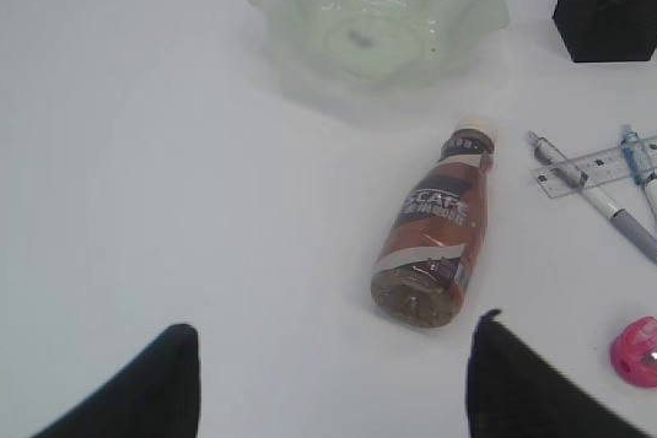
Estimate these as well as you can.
> For the bottle near 424,266 to have a larger x coordinate than the pink sharpener, which way must the x-axis increase across the image: left or right?
left
> If you convert top-origin pixel y to y-up coordinates using y' = height - y, which has the larger y', the pink sharpener or the bottle near 424,266?
the bottle
> If this image were spun half a turn, would the gripper appear right of the pink sharpener?
yes
> Suppose the gripper picks items starting from the bottom of the frame and working up. Which of the pink sharpener or the bottle near 424,266 does it pick second?
the bottle
